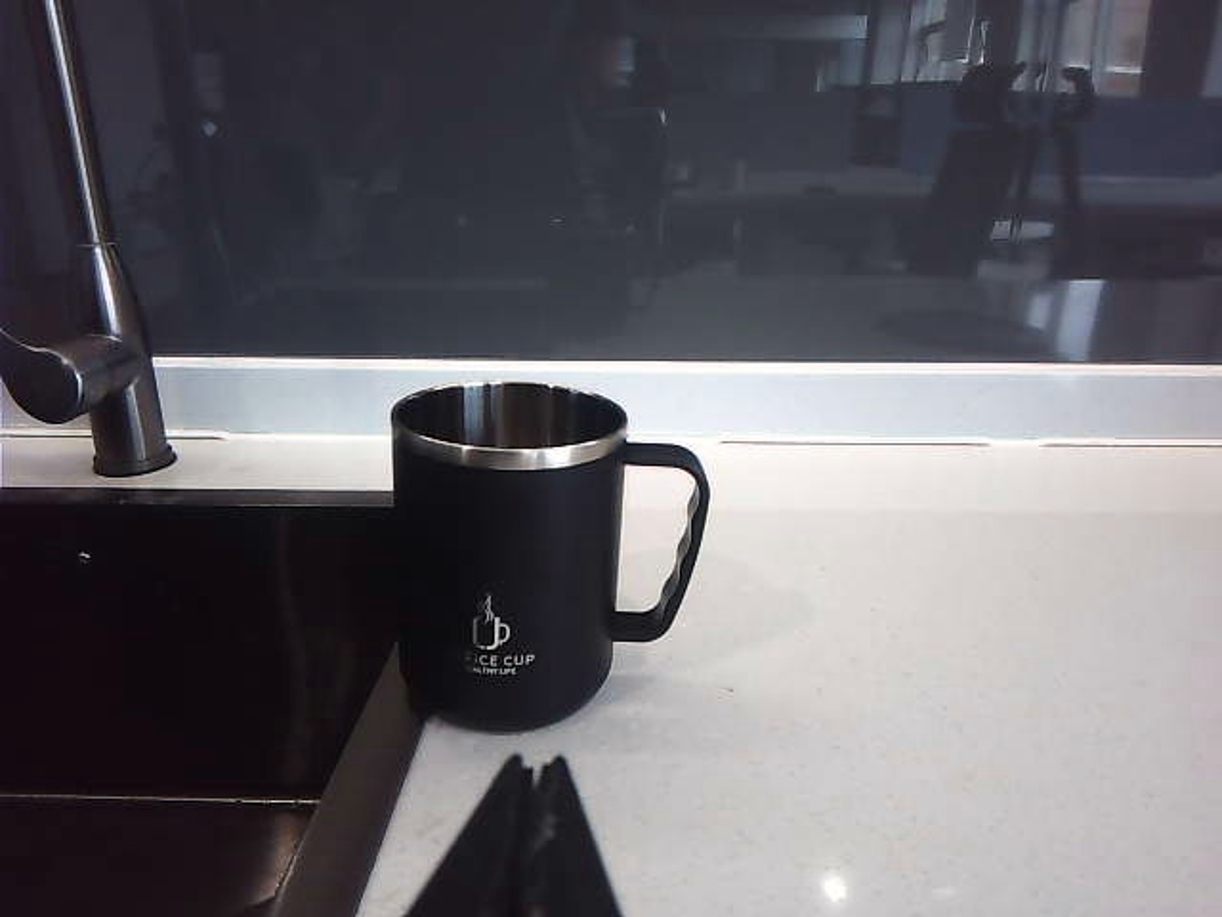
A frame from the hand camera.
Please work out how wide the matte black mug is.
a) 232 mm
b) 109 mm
b
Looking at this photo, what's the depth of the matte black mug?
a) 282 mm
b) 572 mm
a
